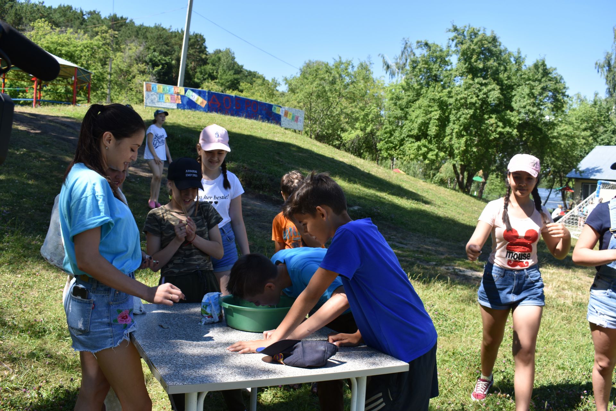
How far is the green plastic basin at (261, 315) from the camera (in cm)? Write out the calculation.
Endpoints: (219, 299), (295, 299)
Actual size ~ 37.9 cm
Size in pixels = 295 - 219 = 76 px
Focal length ~ 460 px
Distance from the camera = focal length * actual size / size in pixels = 460 * 37.9 / 76 = 229.4 cm
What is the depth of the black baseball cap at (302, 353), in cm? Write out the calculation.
Endpoints: (258, 349), (337, 352)
Actual size ~ 32.2 cm
Size in pixels = sqrt((337 - 258)**2 + (352 - 349)**2) = 79 px
Distance from the camera = focal length * actual size / size in pixels = 460 * 32.2 / 79 = 187.5 cm
